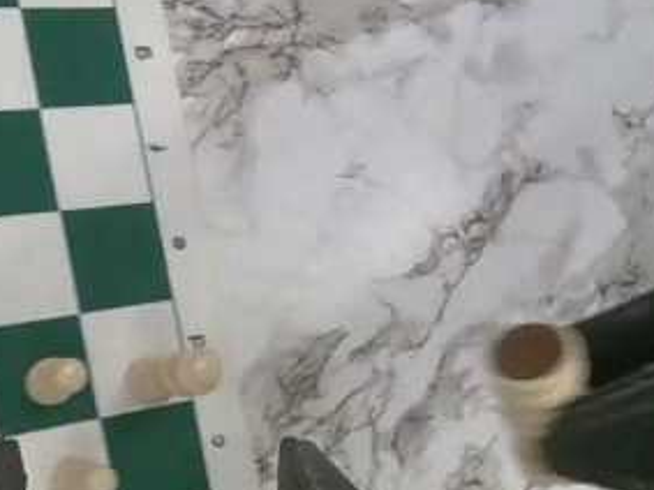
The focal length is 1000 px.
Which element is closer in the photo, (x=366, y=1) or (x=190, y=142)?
(x=190, y=142)

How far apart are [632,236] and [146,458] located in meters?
0.284

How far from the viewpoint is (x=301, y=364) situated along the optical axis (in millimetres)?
393

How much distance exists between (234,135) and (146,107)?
0.126 feet

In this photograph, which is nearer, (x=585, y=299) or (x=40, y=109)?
(x=40, y=109)

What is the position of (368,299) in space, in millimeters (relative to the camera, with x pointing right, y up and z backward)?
(16, -23, -417)

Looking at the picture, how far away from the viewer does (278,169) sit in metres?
0.404

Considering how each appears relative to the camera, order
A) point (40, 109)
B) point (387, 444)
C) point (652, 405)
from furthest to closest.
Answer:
point (387, 444)
point (40, 109)
point (652, 405)

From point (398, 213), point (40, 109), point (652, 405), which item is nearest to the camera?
point (652, 405)

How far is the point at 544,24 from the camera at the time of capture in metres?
0.510

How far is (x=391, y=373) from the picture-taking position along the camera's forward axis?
41.7 centimetres

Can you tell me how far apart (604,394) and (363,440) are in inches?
8.99

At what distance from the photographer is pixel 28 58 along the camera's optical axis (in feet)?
1.152

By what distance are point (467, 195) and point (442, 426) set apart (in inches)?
4.10

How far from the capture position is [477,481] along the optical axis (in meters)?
0.432

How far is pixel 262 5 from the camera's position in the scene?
41.6cm

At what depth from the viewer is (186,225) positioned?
1.225 ft

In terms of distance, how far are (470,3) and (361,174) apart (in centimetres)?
11.0

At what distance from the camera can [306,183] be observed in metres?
0.411

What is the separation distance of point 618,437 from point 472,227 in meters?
0.279

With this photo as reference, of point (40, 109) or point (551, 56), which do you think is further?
point (551, 56)

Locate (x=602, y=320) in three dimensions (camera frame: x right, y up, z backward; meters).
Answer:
(0.051, -0.015, -0.197)

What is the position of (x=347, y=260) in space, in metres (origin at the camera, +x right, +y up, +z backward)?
(0.007, -0.007, -0.416)
